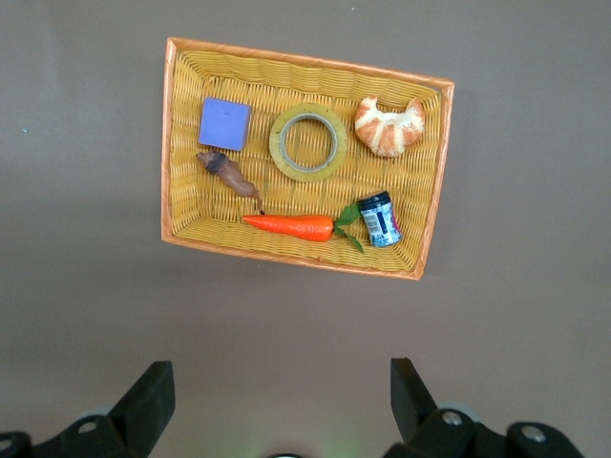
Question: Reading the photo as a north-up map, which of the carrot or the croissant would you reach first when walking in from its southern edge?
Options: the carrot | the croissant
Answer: the carrot

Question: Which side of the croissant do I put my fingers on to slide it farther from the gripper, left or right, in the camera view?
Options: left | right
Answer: left

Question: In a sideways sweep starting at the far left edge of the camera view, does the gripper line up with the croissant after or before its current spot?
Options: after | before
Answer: after

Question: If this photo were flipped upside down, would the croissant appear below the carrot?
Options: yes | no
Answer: yes

